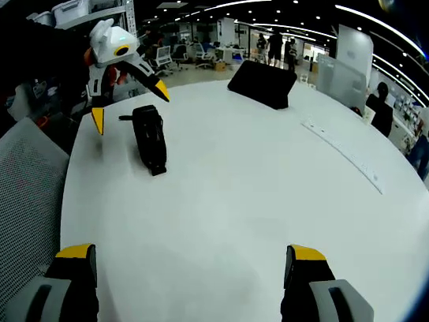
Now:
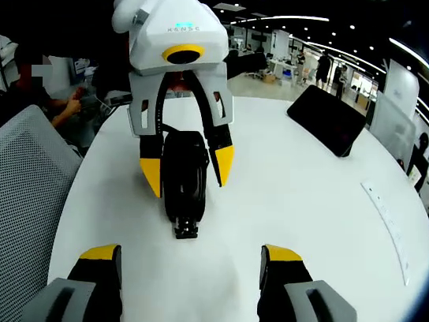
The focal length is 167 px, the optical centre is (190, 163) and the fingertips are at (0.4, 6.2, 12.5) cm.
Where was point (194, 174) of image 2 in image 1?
[153, 126]
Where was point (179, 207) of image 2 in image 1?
[150, 153]
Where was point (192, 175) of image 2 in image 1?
[152, 127]
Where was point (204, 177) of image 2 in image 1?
[161, 131]
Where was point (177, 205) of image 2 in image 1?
[150, 152]
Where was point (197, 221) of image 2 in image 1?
[164, 162]
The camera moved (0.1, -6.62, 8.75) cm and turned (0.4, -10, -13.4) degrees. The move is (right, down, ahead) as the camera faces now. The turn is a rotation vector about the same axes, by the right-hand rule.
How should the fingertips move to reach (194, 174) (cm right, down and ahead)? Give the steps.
In image 1: (153, 126)
Lens distortion: small
Corrected for the turn = (153, 126) rotated by (-0.4, 10, 13.4) degrees = (192, 124)
Disparity in y = 124 − 174 = -50 px
Pixels from centre = 124 − 163 = -39 px
Depth = (focal length × move down − pixels from centre × move ahead) ÷ disparity = (167 × (-6.62) − (-39) × 8.75) ÷ (-50) = (-1105.54 − (-341.25)) ÷ (-50) = -764.29 ÷ (-50) = 15.3 cm
Right of the camera = (x − centre x) × depth ÷ focal length = (194 − 190) × 15.3 ÷ 167 = 0.4 cm
Down from the camera = (y − centre y) × depth ÷ focal length = (174 − 163) × 15.3 ÷ 167 = 1.0 cm
Offset = (right, down, depth) − fingertips = (0.4, 1.0, 15.3) − (0.4, 6.2, 12.5) = (0.0, -5.2, 2.8) cm
Between the fingers? no
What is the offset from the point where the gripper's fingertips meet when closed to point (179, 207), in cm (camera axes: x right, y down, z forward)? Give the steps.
In image 1: (150, 153)
Lens distortion: small
Corrected for the turn = (150, 153) rotated by (-0.4, 10, 13.4) degrees = (183, 149)
Disparity in y = 149 − 207 = -58 px
Pixels from centre = 149 − 163 = -14 px
Depth = (focal length × move down − pixels from centre × move ahead) ÷ disparity = (167 × (-6.62) − (-14) × 8.75) ÷ (-58) = (-1105.54 − (-122.5)) ÷ (-58) = -983.04 ÷ (-58) = 16.9 cm
Right of the camera = (x − centre x) × depth ÷ focal length = (179 − 190) × 16.9 ÷ 167 = -1.1 cm
Down from the camera = (y − centre y) × depth ÷ focal length = (207 − 163) × 16.9 ÷ 167 = 4.5 cm
Offset = (right, down, depth) − fingertips = (-1.1, 4.5, 16.9) − (0.4, 6.2, 12.5) = (-1.5, -1.7, 4.4) cm
Between the fingers? no
